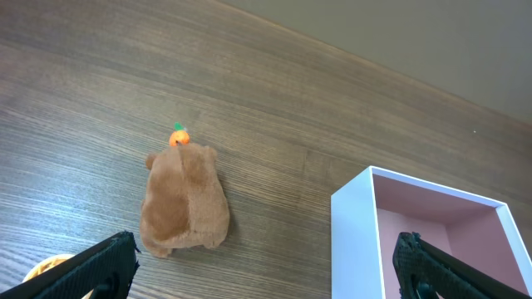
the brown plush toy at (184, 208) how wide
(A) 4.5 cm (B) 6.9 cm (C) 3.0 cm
B
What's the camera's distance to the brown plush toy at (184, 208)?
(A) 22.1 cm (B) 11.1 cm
A
